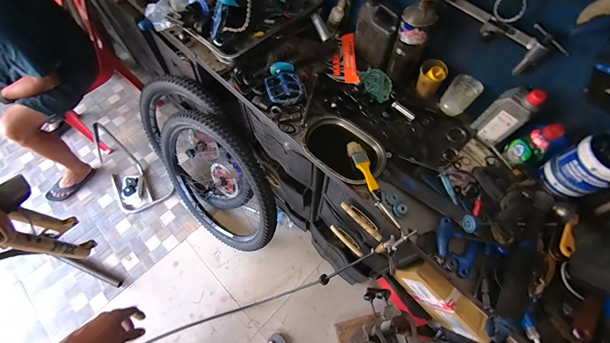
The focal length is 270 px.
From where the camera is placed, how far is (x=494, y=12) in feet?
1.824

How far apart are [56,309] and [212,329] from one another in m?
0.731

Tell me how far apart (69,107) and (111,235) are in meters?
0.676

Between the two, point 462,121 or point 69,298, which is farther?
point 69,298

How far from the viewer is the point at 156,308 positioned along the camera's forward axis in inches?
51.38

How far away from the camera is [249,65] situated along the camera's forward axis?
0.820 metres

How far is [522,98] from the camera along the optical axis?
604mm

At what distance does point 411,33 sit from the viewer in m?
0.631

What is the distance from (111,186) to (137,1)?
3.386ft

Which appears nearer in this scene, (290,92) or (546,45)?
(546,45)

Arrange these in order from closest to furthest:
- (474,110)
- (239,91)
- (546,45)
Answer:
(546,45)
(474,110)
(239,91)

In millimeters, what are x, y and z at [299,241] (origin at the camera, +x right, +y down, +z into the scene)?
(-29, 358, 1399)

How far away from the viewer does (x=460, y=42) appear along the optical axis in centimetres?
64.5

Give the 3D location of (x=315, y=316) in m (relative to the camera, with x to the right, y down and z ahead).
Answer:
(0.048, 0.664, 1.252)

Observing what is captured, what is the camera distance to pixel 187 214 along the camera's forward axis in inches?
58.07

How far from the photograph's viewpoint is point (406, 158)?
69.9 cm

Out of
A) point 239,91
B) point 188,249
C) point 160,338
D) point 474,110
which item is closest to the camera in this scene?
point 474,110

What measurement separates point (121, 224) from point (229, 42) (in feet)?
4.087

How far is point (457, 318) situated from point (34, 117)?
181.2 cm

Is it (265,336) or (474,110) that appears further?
(265,336)

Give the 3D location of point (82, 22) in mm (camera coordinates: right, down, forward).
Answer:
(-1162, -780, 1427)

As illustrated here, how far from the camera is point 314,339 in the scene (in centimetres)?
122.2

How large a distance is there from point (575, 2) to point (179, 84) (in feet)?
3.761
